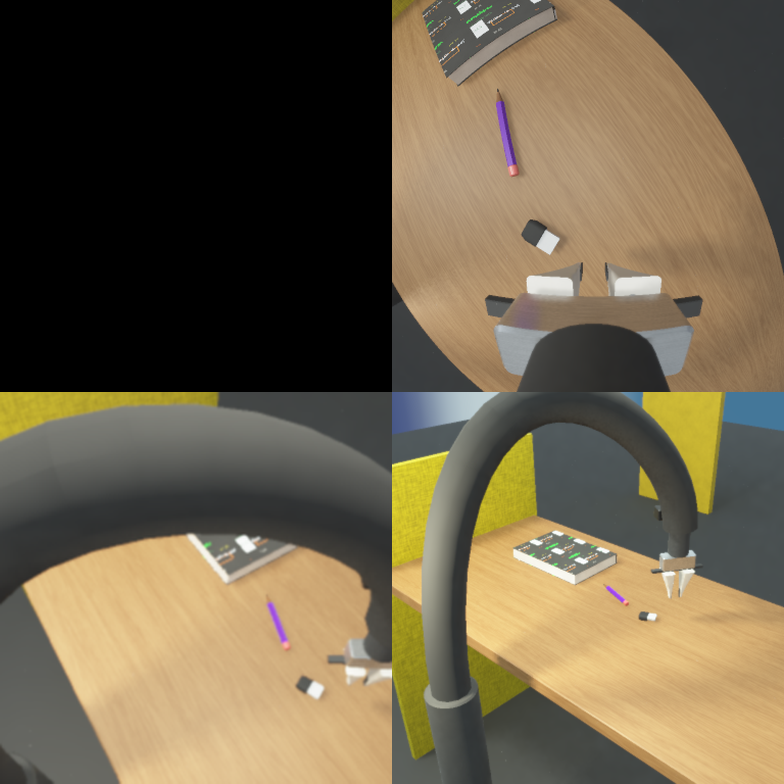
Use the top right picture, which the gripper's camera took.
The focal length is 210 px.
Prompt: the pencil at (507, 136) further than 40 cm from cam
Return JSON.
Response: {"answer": false}

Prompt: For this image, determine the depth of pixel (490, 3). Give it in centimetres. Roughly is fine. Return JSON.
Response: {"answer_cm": 17}

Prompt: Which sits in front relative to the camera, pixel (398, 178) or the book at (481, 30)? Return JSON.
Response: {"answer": "book at (481, 30)"}

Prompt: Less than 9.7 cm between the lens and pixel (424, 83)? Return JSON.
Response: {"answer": false}

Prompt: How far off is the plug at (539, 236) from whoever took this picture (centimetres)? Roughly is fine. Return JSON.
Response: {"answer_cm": 19}

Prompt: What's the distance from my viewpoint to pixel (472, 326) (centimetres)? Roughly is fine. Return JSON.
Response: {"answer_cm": 21}

